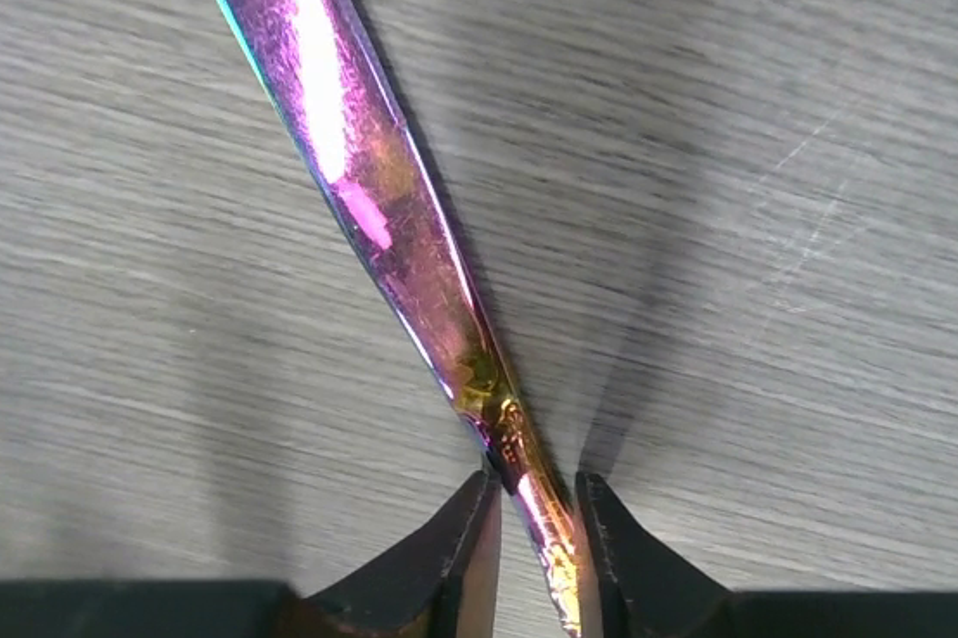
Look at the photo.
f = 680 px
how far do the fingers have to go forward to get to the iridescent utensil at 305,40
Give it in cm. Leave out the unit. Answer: 2.1
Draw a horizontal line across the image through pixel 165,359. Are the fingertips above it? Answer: no
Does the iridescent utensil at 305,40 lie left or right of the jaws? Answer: left
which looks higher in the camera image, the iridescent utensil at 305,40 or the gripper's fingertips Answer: the iridescent utensil at 305,40
